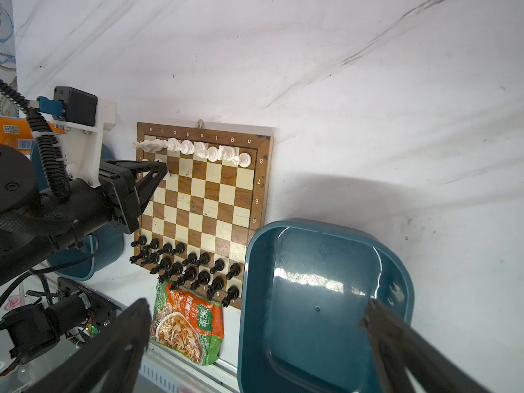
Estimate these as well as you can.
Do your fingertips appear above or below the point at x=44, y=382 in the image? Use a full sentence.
In the image, the fingertips are above the point at x=44, y=382.

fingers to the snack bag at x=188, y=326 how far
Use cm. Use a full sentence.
The distance separating the snack bag at x=188, y=326 from the fingertips is 35.4 centimeters.

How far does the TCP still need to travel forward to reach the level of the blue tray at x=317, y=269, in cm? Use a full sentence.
Only counting the approach direction, the blue tray at x=317, y=269 is forward of the fingertip plane by 14.8 centimeters.

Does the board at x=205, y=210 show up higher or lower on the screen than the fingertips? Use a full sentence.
In the shot, the board at x=205, y=210 appears higher than the fingertips.

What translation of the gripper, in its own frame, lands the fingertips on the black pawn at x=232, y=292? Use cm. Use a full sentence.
Measured from the fingertips in the gripper's frame, the black pawn at x=232, y=292 lies 3.3 centimeters left, 18.5 centimeters down and 15.8 centimeters forward.

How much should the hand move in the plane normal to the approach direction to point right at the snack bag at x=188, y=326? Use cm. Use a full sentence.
To center the snack bag at x=188, y=326 on the tool axis, the gripper moves 11.5 centimeters left and 28.5 centimeters down.

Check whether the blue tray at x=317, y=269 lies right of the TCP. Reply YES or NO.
YES.

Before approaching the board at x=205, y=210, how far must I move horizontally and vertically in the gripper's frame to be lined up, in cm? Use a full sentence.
Aligning the claw with the board at x=205, y=210 in the end effector's frame takes 7.3 centimeters left and 9.3 centimeters down.

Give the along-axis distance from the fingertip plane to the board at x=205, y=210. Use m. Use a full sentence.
For the fingertips to be even with the board at x=205, y=210, the arm must advance 0.219 meters.

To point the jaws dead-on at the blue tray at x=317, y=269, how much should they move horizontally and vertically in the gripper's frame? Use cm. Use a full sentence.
In the gripper's frame, pointing the fingers straight at the blue tray at x=317, y=269 calls for a shift of 8.1 centimeters right and 13.2 centimeters down.

